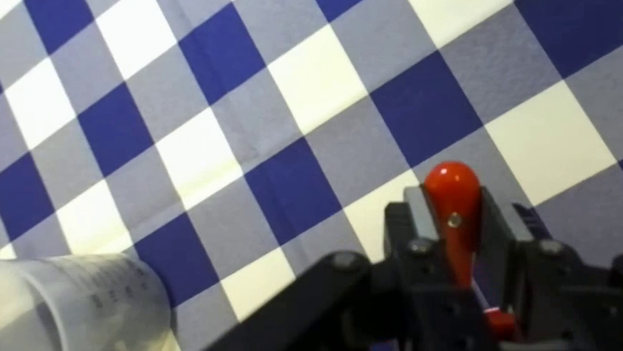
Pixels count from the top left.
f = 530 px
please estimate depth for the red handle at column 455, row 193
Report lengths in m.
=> ~0.164 meters.
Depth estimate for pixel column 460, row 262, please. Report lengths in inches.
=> ~6.6 inches.
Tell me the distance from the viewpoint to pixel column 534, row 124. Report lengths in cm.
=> ~23.8 centimeters.
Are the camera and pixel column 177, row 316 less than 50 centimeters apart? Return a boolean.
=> True
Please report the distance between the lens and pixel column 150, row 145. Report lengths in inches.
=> ~12.3 inches.
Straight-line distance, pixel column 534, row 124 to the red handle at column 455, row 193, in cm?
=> ~9.9 centimeters.
